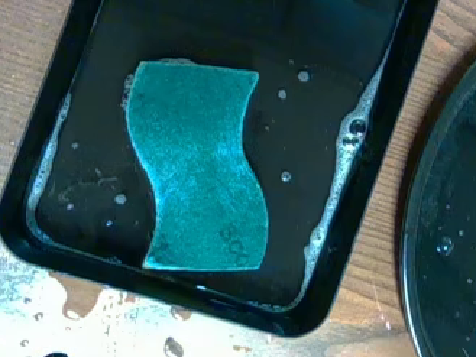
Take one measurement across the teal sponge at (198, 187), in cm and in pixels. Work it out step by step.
Physical size ~ 12.5 cm
Edges: (189, 61), (204, 271)
Size in the image = sqrt((204 - 189)**2 + (271 - 61)**2) = 211 px
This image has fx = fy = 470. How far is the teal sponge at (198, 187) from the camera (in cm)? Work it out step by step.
Depth = focal length * physical size / size in the image = 470 * 12.5 / 211 = 27.8 cm
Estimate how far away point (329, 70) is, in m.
0.300
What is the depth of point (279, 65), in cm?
29.2
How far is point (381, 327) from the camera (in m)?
0.328
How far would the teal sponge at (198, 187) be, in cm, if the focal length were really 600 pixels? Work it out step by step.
Depth = focal length * physical size / size in the image = 600 * 12.5 / 211 = 35.5 cm
